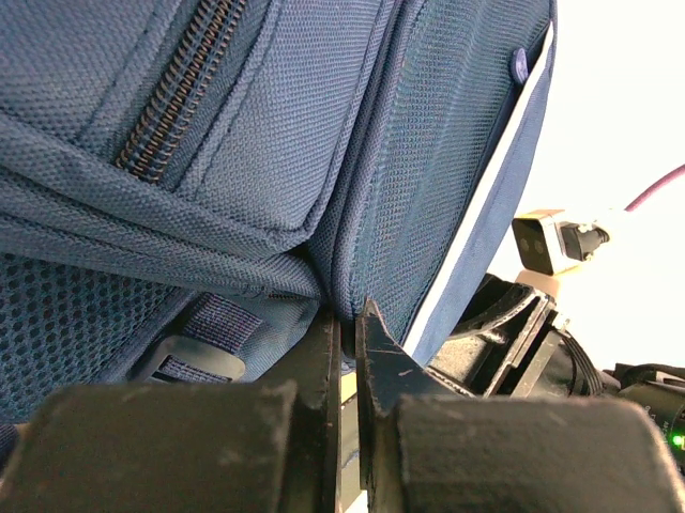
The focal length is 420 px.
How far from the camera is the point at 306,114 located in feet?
0.342

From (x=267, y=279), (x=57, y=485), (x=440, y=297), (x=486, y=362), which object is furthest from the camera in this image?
(x=486, y=362)

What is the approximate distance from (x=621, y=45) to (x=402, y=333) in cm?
69.6

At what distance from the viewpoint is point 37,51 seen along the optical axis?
0.067m

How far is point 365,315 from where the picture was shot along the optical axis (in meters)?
0.124

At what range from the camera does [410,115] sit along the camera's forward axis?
0.439 ft

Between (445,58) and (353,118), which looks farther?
(445,58)

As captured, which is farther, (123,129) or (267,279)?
(267,279)

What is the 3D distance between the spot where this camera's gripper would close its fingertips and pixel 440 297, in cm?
5.4

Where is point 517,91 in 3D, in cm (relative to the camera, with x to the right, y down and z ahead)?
(7.9, -7.7, 19.4)

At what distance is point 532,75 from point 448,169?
2.86 inches

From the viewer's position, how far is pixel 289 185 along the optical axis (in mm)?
105

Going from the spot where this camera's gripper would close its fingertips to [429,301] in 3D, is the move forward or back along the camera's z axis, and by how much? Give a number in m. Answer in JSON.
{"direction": "forward", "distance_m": 0.029}

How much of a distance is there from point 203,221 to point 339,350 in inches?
1.65

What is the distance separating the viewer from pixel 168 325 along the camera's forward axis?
0.122 metres

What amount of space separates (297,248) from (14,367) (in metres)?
0.073

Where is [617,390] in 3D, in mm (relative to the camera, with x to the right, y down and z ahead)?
(183, 91, 281)

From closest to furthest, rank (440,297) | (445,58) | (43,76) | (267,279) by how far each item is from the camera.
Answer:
(43,76)
(267,279)
(445,58)
(440,297)

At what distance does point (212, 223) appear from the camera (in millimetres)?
91

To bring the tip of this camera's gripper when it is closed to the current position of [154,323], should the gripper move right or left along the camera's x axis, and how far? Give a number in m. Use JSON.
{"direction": "left", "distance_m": 0.055}

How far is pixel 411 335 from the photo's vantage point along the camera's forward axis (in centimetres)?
17.4

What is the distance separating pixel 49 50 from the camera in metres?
0.068

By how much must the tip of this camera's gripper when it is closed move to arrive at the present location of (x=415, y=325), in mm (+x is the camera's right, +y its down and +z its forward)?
(27, 9, 25)

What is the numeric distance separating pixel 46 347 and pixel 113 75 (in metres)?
0.066

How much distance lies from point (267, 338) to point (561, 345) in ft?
0.692

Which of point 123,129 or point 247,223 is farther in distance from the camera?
point 247,223

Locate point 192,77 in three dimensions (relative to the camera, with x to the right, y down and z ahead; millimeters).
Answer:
(-31, -36, 83)
